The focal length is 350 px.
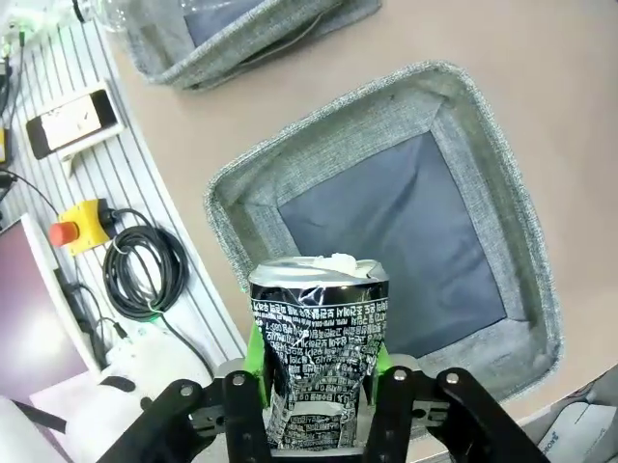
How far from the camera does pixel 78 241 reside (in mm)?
469

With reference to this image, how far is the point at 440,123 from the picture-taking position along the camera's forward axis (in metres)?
0.282

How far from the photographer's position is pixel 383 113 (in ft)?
0.943

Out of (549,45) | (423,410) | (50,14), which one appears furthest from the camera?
(50,14)

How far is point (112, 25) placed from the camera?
233 mm

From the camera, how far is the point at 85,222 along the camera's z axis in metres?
0.467

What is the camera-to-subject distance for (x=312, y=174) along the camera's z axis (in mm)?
313

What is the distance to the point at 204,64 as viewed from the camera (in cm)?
24.9

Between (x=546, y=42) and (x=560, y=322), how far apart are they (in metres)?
0.273

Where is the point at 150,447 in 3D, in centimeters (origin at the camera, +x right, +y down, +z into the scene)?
(-4.2, 5.6, 7.4)

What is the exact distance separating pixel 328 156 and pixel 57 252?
0.569 metres

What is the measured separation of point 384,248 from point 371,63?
175 mm

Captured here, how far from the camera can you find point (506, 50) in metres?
0.267

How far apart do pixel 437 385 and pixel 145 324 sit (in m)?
0.515

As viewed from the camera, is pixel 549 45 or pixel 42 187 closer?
pixel 549 45

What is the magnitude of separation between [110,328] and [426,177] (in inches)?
21.82

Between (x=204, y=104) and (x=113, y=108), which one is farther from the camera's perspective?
(x=113, y=108)

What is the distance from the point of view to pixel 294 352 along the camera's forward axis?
0.364 feet

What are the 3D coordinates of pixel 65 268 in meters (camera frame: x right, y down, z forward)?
(-0.467, 0.061, 0.551)

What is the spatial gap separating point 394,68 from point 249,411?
0.305m

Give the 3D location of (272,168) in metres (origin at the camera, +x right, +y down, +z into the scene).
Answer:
(-0.031, -0.060, 0.300)

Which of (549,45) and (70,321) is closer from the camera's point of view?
(549,45)

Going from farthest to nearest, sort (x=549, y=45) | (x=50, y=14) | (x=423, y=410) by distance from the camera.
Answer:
(x=50, y=14) > (x=549, y=45) > (x=423, y=410)
